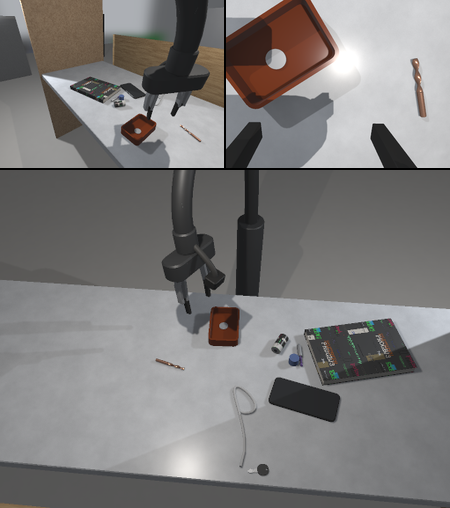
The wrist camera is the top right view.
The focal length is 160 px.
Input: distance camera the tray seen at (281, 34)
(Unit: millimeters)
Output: 178 millimeters.
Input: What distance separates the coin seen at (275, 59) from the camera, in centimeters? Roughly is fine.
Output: 18 centimeters.
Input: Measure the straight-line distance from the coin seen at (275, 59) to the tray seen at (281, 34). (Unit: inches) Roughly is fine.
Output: 1 inch.
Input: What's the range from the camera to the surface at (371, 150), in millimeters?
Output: 225 millimeters.
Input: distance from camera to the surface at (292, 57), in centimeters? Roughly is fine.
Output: 18 centimeters.
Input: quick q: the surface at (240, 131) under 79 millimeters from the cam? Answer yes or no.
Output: No.
